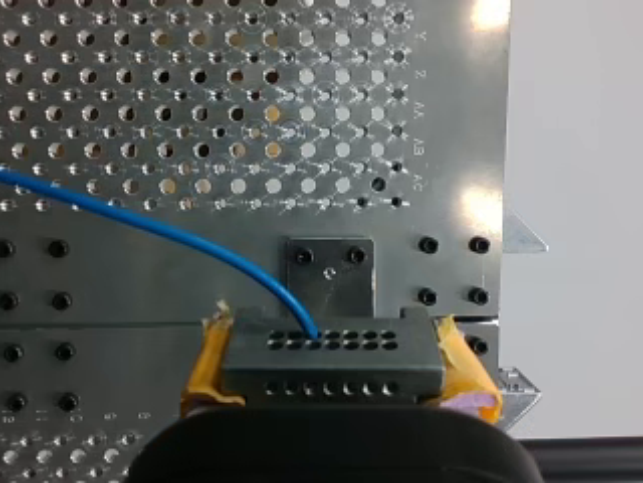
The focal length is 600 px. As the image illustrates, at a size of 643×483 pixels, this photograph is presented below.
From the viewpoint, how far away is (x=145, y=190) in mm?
342

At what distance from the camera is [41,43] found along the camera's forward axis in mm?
333

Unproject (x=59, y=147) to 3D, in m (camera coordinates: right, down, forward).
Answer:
(-0.147, -0.052, 0.341)

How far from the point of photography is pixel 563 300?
381 millimetres

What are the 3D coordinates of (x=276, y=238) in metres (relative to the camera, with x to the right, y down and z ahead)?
(-0.026, -0.002, 0.348)

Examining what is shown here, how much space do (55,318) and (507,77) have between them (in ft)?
0.96

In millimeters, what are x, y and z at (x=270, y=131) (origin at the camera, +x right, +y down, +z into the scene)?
(-29, -61, 341)

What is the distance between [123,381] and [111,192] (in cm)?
11.1

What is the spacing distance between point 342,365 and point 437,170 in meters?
0.25

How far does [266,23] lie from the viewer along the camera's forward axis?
1.098 ft

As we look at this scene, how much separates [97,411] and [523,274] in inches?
10.66

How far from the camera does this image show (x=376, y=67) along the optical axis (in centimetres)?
33.9

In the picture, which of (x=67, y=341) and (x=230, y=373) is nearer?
(x=230, y=373)

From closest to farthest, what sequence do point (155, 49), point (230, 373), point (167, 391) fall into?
point (230, 373) → point (155, 49) → point (167, 391)

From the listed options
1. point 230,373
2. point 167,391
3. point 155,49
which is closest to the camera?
point 230,373

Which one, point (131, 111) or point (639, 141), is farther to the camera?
point (639, 141)

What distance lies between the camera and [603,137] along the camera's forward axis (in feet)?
1.20

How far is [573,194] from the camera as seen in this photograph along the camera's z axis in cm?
37.0

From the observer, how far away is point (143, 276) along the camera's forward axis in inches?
13.72

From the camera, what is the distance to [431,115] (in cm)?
34.3

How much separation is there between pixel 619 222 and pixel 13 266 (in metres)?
0.36

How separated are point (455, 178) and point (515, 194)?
1.84 inches

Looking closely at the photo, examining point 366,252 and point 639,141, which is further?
point 639,141
